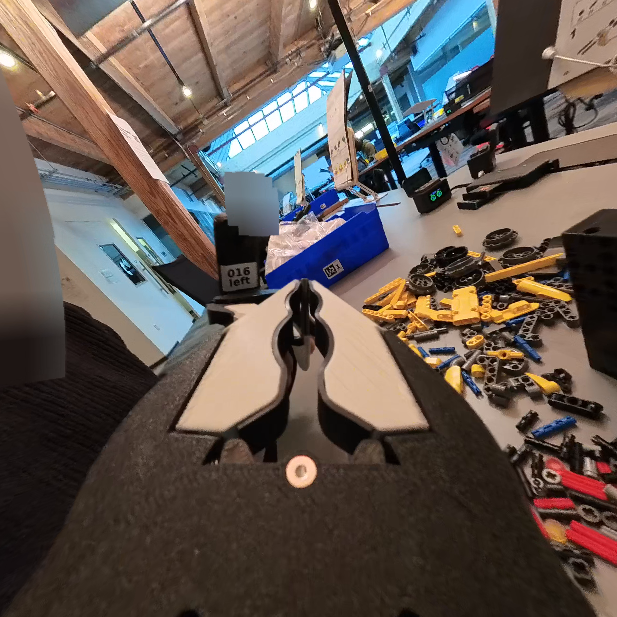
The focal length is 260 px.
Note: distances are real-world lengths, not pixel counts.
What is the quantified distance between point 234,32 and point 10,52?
2.952 meters

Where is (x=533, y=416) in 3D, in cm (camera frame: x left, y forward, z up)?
(-14.6, 16.8, -7.0)

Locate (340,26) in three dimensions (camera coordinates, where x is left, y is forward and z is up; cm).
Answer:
(-16.7, 133.6, 145.5)

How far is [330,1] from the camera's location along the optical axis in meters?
1.301

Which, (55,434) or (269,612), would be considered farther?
(55,434)

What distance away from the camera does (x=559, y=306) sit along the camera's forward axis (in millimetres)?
221

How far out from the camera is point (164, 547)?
4.2 centimetres

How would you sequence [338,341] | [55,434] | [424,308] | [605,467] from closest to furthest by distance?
[338,341] → [605,467] → [55,434] → [424,308]

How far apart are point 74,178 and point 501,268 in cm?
565.1

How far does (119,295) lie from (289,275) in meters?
4.213

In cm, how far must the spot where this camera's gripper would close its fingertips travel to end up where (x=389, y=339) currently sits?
7.1

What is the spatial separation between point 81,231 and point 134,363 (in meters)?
4.804

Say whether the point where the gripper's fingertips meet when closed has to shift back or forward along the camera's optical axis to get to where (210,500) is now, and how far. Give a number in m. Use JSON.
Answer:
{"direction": "back", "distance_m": 0.105}

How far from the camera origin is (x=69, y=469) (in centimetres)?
19.1

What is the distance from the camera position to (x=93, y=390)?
0.798 ft

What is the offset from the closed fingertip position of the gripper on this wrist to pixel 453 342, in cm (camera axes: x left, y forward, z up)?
(-14.6, 10.8, -4.9)

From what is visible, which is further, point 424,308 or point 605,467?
point 424,308

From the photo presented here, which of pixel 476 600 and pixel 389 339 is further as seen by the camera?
pixel 389 339

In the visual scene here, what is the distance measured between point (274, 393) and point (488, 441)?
0.054 metres

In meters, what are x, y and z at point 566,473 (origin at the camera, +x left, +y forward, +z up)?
(-0.138, 0.138, -0.088)

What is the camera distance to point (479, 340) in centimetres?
23.4

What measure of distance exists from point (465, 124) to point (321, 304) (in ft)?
9.087

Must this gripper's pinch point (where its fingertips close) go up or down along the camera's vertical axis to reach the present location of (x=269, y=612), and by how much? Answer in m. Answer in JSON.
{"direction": "down", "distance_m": 0.058}

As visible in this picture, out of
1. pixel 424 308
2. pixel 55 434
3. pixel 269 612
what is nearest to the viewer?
pixel 269 612

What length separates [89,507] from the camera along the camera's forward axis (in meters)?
0.050

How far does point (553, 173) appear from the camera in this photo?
442 mm

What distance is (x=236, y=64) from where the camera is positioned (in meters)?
4.602
